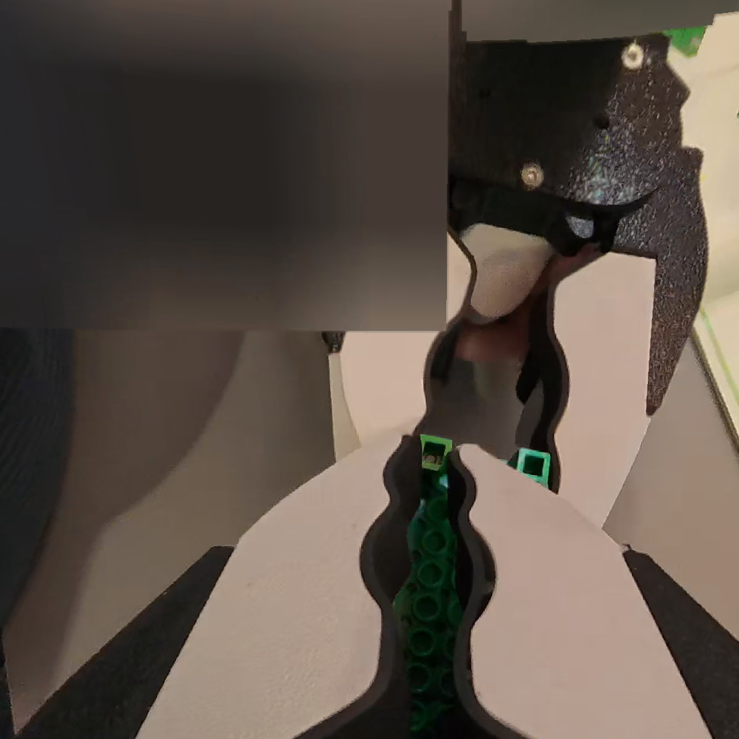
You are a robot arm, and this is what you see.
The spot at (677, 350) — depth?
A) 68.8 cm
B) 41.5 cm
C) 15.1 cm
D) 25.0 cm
C
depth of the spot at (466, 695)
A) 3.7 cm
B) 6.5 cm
B
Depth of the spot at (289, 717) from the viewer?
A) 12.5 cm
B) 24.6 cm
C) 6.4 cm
C
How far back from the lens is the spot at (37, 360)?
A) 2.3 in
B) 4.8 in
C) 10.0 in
C
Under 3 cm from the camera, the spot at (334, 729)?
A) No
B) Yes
A
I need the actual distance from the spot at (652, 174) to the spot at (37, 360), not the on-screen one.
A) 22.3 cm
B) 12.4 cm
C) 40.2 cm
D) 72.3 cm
A
